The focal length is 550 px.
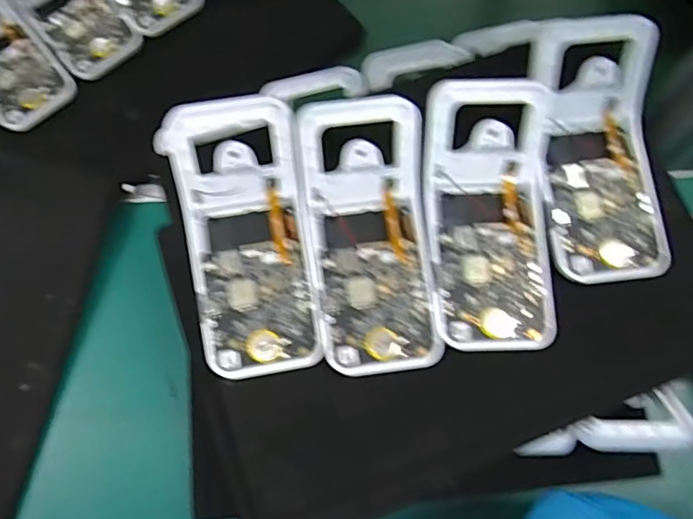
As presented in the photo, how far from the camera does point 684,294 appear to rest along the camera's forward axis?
385mm

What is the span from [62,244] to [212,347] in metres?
0.197

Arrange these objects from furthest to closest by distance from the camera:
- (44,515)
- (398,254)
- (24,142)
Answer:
(24,142) → (44,515) → (398,254)

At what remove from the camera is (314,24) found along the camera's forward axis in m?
0.547

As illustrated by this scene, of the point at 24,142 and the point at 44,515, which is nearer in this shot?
the point at 44,515

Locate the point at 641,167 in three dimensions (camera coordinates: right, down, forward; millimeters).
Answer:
(206, -64, 400)

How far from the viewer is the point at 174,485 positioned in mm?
415

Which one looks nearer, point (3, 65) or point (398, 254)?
point (398, 254)

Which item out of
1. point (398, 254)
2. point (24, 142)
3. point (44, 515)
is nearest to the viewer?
point (398, 254)

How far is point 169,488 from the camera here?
0.414m

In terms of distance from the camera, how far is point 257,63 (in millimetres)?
553

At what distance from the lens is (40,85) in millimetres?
502

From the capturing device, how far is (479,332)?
36.1 centimetres

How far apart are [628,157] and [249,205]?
268 millimetres

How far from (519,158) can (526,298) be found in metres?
0.096

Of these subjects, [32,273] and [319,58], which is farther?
[319,58]

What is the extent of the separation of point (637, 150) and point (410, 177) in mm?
168

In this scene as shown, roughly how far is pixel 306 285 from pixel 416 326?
0.249ft

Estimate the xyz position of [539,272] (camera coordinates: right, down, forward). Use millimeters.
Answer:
(127, 9, 374)

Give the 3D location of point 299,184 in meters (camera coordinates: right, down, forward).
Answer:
(-0.031, -0.050, 0.367)

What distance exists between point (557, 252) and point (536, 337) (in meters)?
0.062

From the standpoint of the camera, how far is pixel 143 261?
1.502 ft

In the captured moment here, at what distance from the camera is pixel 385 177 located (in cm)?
37.7
